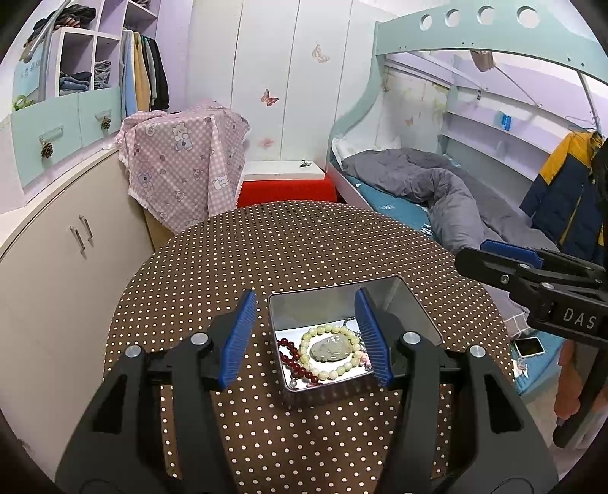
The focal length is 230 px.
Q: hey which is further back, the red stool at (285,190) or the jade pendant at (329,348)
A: the red stool
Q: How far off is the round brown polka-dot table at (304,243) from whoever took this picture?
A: 15.0 in
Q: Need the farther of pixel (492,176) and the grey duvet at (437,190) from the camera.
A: pixel (492,176)
